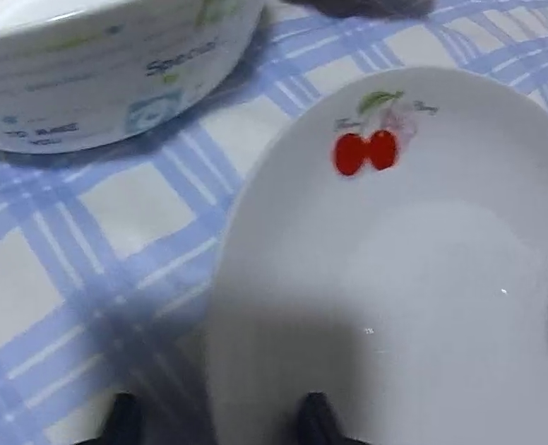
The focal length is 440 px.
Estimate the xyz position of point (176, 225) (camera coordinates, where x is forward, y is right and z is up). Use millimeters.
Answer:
(131, -29, -1)

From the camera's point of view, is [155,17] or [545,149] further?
[545,149]

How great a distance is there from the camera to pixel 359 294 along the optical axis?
0.137 m

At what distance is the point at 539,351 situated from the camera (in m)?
0.145

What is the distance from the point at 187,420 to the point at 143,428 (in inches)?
0.54

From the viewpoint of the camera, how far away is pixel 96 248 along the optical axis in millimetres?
122

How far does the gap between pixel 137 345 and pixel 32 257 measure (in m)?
0.042

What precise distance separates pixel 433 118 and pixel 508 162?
3.9 centimetres

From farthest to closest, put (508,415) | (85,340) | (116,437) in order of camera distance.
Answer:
(508,415), (85,340), (116,437)

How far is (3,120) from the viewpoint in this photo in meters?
0.105

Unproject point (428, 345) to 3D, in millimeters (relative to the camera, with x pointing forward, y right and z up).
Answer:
(137, 53, -40)

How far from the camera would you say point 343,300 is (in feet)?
0.442

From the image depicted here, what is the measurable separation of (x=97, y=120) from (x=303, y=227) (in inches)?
2.68

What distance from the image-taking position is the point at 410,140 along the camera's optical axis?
0.149 m

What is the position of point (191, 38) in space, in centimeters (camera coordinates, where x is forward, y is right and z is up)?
(10.9, -2.0, 5.0)

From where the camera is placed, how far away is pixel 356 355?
5.11 inches

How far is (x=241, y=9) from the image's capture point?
11.7cm

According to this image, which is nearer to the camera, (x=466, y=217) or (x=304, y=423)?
(x=304, y=423)

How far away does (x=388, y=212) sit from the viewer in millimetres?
148

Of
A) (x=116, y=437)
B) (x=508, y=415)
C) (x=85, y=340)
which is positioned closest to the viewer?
(x=116, y=437)

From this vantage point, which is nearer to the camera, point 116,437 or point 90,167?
point 116,437

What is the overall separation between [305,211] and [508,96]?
0.314 feet

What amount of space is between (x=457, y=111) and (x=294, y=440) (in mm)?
126
